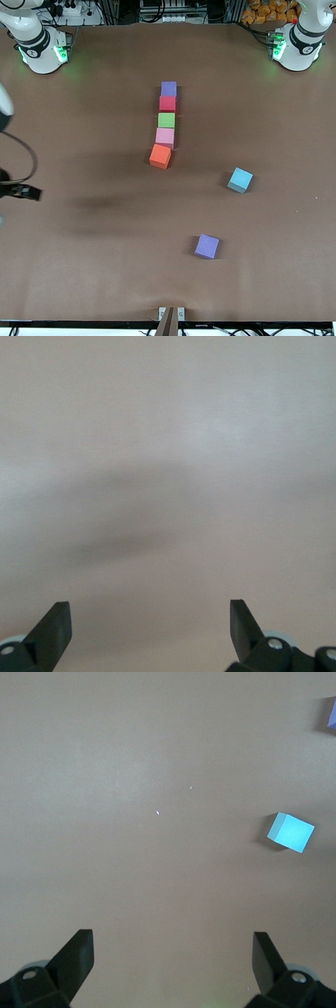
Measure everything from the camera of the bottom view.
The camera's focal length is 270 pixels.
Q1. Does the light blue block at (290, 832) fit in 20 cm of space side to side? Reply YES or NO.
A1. YES

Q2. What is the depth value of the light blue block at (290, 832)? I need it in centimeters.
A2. I'd say 53.3 cm.

